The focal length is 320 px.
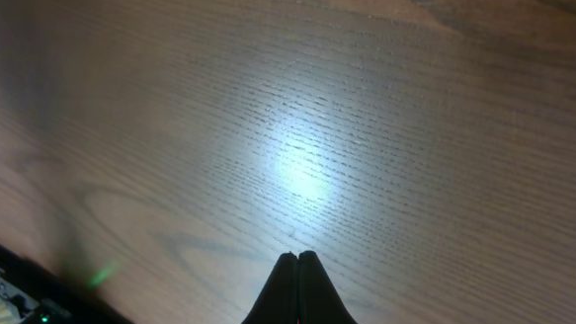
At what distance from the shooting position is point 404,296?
209 mm

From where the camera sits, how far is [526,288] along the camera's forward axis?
0.174m

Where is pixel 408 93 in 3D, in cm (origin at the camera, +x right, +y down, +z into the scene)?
(6.1, -3.5, 16.0)

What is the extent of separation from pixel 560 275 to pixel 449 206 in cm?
6.5

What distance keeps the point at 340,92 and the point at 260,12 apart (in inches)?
2.43

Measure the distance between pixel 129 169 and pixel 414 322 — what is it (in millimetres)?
247

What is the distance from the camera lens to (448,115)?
0.156m

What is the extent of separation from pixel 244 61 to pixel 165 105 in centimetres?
7.4

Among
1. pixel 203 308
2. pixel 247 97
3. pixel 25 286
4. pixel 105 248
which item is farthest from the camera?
pixel 25 286

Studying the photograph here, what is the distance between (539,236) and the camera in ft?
0.527

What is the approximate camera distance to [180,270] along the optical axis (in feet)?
0.977

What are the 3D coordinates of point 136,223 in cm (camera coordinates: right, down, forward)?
(-13.9, 5.7, 29.8)

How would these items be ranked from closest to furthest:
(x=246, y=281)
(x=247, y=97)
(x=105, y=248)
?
(x=247, y=97) < (x=246, y=281) < (x=105, y=248)

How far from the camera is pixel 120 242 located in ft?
1.054

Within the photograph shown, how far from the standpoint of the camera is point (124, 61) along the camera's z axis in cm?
22.6

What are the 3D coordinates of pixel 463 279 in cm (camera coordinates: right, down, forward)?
(10.4, 6.9, 18.7)

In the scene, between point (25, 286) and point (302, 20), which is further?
point (25, 286)

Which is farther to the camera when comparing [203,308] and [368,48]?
[203,308]

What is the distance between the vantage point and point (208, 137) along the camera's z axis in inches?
8.77

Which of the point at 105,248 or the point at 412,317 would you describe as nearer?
the point at 412,317

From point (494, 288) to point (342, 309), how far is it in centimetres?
16.7

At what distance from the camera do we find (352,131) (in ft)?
0.589

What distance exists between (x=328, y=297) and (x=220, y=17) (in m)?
0.170
